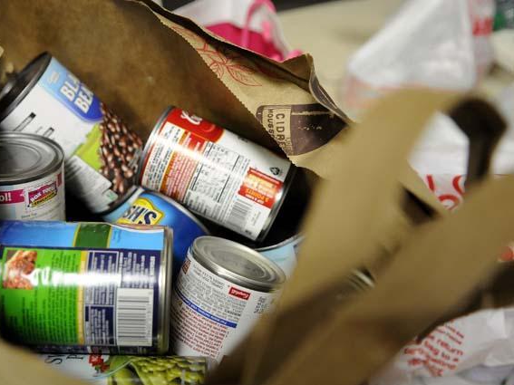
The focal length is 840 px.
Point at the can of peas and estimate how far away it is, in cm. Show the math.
Pixel: (133, 372)
Edges: (43, 360), (204, 378)
Apparent span = √((204 − 43)² + (378 − 360)²) = 162 px
True span ≈ 8.4 cm
Distance from the camera = focal length × true span / apparent span = 840 × 8.4 / 162 = 43.6 cm
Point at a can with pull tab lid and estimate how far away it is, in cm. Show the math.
Pixel: (220, 296)
Edges: (181, 354), (251, 249)
Apparent span = √((251 − 181)² + (354 − 249)²) = 126 px
True span ≈ 7.0 cm
Distance from the camera = focal length × true span / apparent span = 840 × 7.0 / 126 = 46.7 cm
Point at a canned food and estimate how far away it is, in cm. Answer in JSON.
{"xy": [65, 284], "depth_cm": 43.1}
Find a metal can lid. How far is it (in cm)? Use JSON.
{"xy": [3, 158], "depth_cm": 50.3}
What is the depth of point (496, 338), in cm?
45.9
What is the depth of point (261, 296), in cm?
45.7
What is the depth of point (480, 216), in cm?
32.1
